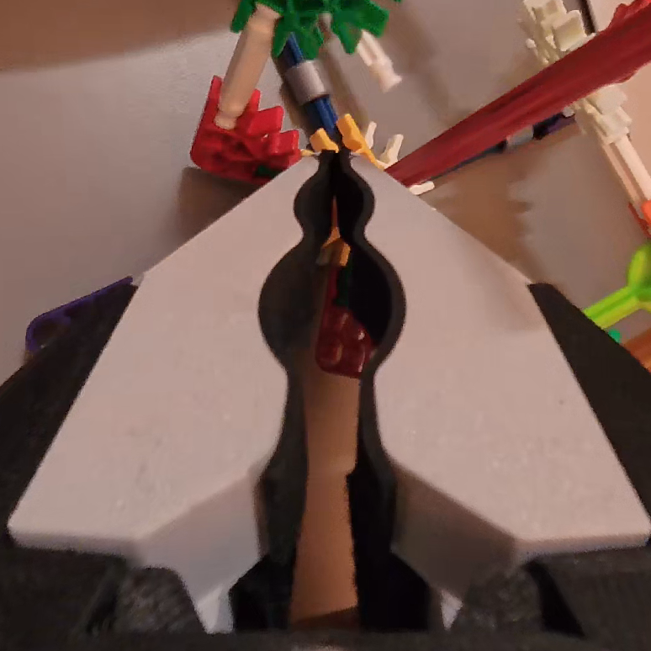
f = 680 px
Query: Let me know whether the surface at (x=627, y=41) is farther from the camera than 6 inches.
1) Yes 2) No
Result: 2
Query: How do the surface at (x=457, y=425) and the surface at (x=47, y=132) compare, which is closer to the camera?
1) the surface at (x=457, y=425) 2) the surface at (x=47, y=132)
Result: 1
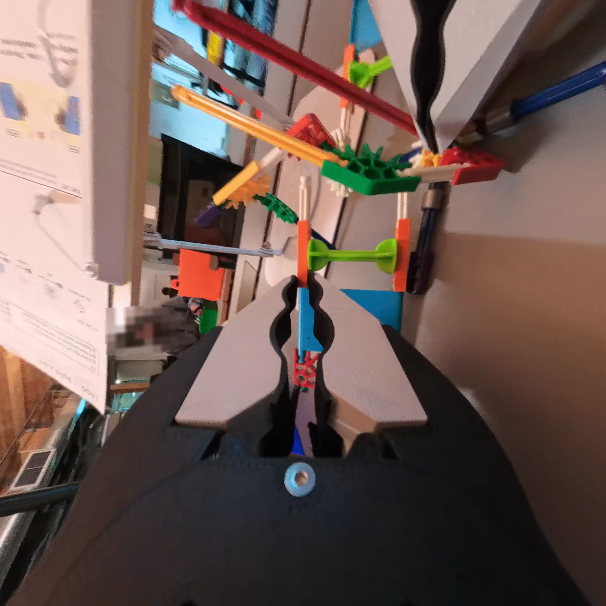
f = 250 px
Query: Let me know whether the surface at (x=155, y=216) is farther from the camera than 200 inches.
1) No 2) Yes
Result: 1
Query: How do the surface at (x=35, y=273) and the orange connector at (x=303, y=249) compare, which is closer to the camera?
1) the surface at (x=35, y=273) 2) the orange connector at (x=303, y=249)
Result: 2
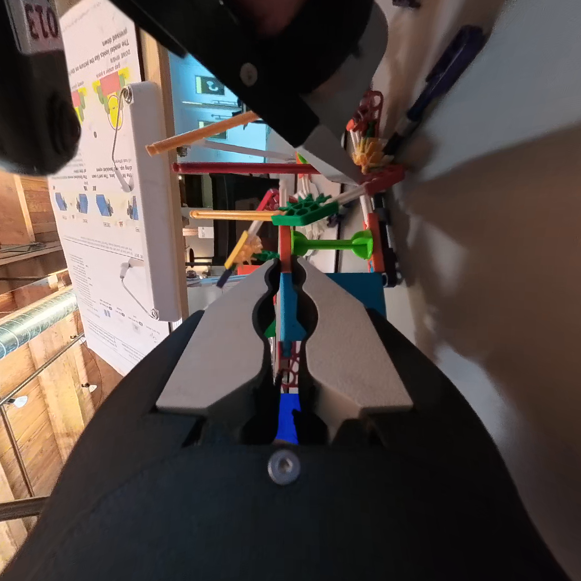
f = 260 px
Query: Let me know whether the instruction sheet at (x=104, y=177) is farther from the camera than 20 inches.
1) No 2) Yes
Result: 1
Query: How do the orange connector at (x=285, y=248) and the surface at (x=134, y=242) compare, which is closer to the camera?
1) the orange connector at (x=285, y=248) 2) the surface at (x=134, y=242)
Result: 1
